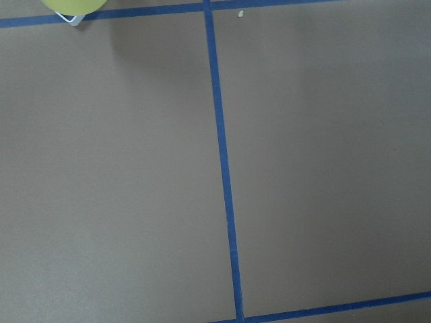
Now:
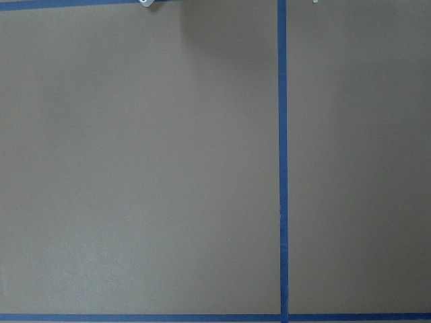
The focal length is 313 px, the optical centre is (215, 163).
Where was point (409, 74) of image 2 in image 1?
[334, 78]
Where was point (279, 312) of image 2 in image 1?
[234, 317]
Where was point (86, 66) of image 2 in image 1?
[16, 89]
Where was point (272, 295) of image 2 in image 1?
[226, 301]
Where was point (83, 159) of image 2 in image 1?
[21, 185]
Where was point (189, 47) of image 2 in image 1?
[122, 64]
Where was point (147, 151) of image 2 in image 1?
[87, 171]
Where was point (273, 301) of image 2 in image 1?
[227, 306]
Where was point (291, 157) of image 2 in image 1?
[232, 165]
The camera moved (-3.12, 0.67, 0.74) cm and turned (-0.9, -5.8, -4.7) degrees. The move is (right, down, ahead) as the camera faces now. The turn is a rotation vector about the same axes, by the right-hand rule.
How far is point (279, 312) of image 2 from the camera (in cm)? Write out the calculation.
Same point in image 1: (234, 317)
Lens distortion: small
Without the rotation = (234, 317) rotated by (0.9, 5.8, 4.7) degrees = (253, 315)
Disparity in x = 253 - 279 = -26 px
Pixels from centre = 253 - 215 = 38 px
Depth = (focal length * move right - pixels from centre * move ahead) / disparity = (313 * (-3.12) - 38 * 0.74) / (-26) = (-976.56 - 28.12) / (-26) = -1004.68 / (-26) = 38.6 cm
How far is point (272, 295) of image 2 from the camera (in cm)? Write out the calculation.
Same point in image 1: (226, 301)
Lens distortion: small
Without the rotation = (226, 301) rotated by (0.9, 5.8, 4.7) degrees = (247, 298)
Disparity in x = 247 - 272 = -25 px
Pixels from centre = 247 - 215 = 32 px
Depth = (focal length * move right - pixels from centre * move ahead) / disparity = (313 * (-3.12) - 32 * 0.74) / (-25) = (-976.56 - 23.68) / (-25) = -1000.24 / (-25) = 40.0 cm
